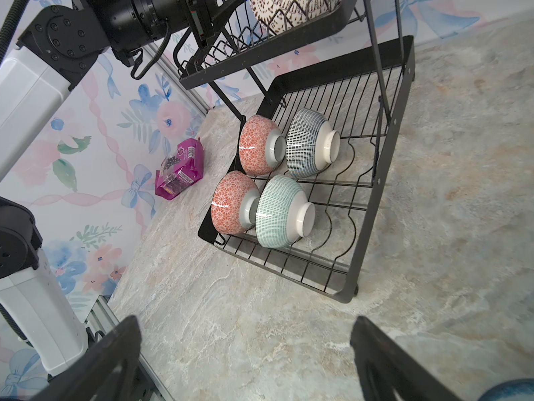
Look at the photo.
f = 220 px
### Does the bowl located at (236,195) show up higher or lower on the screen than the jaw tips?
higher

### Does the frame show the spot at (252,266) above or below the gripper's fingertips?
above

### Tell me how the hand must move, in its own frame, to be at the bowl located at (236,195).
left 0.9 in, then down 2.9 in, then forward 10.9 in

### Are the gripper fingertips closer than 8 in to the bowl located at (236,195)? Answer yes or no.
no

